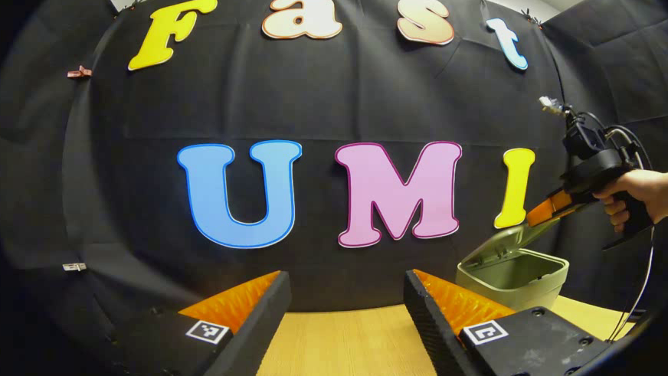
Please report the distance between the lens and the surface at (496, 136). 60.9 centimetres.
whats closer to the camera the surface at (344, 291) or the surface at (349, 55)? The surface at (349, 55).
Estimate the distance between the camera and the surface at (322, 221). 60.8 centimetres.
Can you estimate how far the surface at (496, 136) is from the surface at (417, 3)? 55.2 centimetres.
